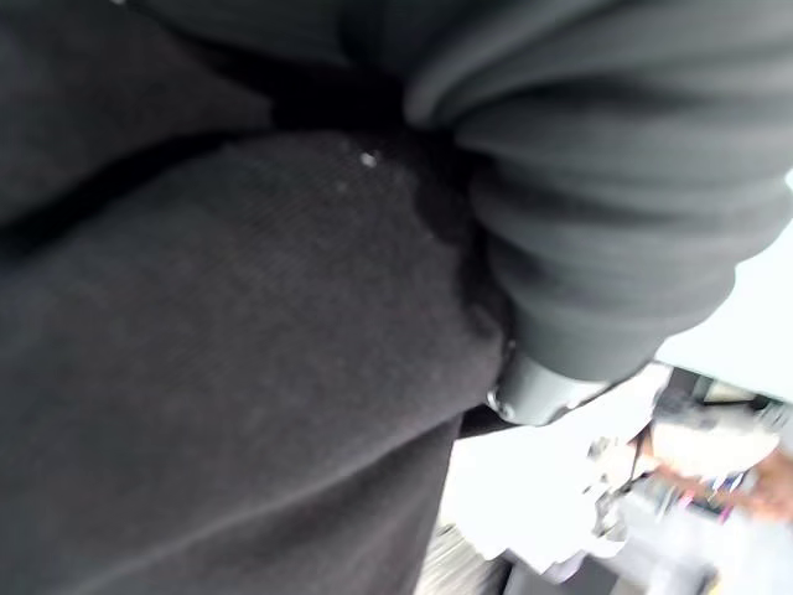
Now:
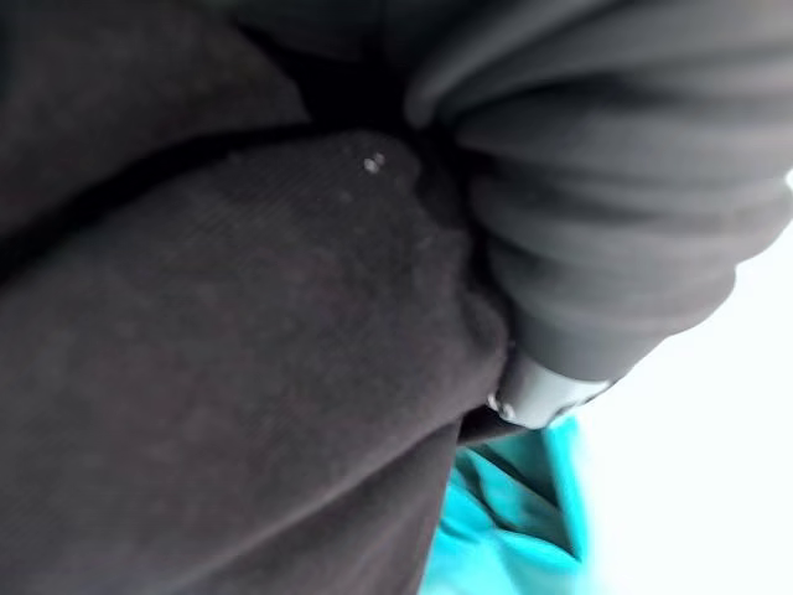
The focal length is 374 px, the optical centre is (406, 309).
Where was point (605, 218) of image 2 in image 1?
on the gripper
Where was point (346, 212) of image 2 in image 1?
moved
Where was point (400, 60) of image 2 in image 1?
on the gripper
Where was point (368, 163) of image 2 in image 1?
moved
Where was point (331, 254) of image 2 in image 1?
moved
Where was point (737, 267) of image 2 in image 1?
on the gripper
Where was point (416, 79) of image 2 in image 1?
on the gripper
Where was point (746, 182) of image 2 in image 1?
on the gripper
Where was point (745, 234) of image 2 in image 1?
on the gripper
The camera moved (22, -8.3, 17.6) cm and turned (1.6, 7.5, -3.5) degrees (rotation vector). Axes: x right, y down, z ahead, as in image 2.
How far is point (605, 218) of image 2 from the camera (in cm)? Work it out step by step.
Match in image 1: it moves with the camera, so can't triangulate
Depth by eye: about 6.0 cm
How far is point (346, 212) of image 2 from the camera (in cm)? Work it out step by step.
Match in image 1: it moved, so can't triangulate
Depth by eye: about 6.7 cm
